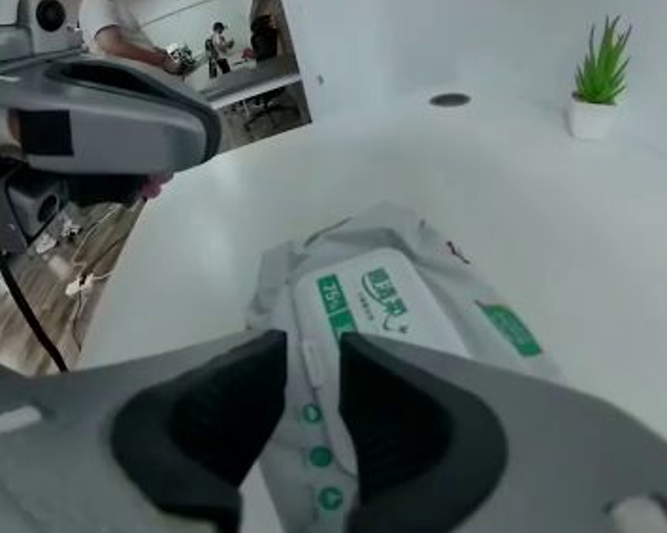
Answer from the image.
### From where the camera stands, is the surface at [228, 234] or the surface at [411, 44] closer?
The surface at [228, 234]

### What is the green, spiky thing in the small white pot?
A small potted plant

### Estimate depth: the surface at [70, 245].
218.5 cm

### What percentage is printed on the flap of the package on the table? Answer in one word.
75%

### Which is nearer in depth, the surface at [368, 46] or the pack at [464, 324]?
The pack at [464, 324]

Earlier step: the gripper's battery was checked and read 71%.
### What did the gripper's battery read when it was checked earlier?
The gripper's battery read 71%.

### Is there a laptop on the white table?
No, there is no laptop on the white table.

